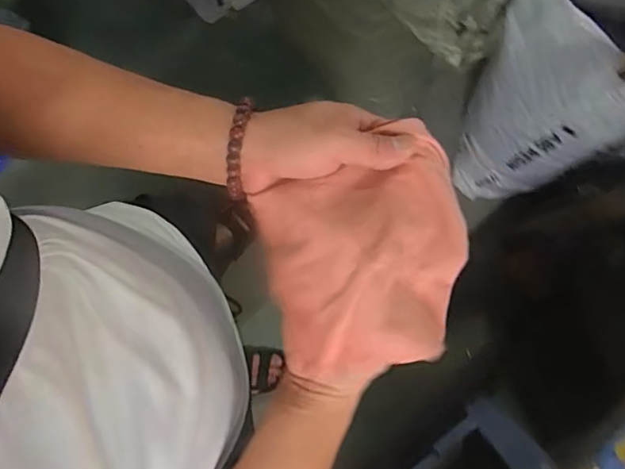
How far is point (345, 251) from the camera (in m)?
0.31
